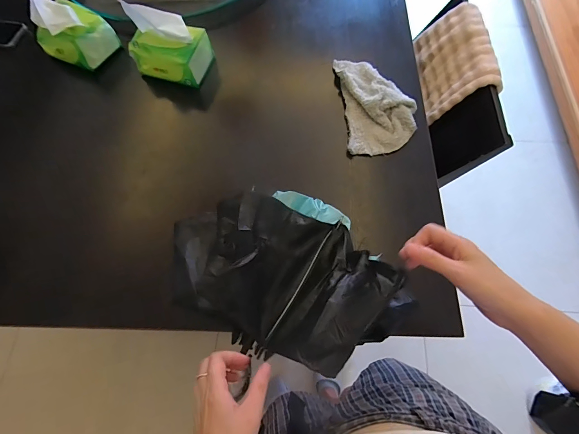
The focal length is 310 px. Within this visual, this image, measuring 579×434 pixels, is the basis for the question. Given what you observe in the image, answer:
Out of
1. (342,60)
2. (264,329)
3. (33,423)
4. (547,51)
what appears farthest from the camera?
(547,51)

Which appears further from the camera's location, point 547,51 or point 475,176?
point 547,51

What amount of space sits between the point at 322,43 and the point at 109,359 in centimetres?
159.2

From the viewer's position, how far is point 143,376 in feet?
5.049

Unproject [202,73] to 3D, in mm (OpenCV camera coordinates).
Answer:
(-182, -301, 653)

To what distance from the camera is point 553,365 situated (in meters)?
0.282

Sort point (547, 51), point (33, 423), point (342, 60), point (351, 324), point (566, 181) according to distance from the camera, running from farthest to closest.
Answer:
1. point (547, 51)
2. point (566, 181)
3. point (33, 423)
4. point (342, 60)
5. point (351, 324)

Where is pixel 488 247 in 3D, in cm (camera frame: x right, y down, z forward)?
(97.4, 14.8, 151.4)

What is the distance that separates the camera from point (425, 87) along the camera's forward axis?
0.775 m

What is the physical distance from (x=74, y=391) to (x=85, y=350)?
0.163m

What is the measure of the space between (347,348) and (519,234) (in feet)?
4.901

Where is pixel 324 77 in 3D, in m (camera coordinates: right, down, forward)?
(0.074, -0.298, 0.663)

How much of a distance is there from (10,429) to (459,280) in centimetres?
163.9

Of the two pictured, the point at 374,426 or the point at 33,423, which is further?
the point at 33,423

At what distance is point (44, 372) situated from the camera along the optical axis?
1.254 metres

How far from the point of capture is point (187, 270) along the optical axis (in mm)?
463

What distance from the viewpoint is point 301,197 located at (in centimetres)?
47.8

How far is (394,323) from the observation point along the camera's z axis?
17.28 inches

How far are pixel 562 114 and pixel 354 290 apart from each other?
6.286ft

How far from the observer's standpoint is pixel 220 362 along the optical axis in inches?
13.11

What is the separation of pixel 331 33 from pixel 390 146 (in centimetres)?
32.8

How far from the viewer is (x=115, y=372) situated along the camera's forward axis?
57.77 inches

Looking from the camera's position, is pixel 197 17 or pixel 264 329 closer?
pixel 264 329
